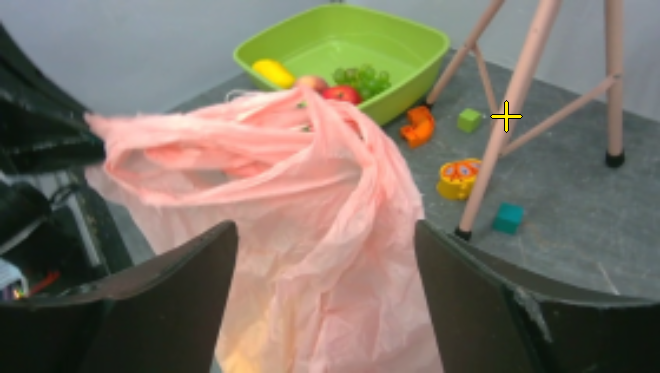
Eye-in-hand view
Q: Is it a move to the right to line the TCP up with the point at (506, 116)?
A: yes
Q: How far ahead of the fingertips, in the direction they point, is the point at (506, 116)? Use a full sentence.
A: The point at (506, 116) lies ahead of the gripper tips, along the gripper axis, by 17.5 cm.
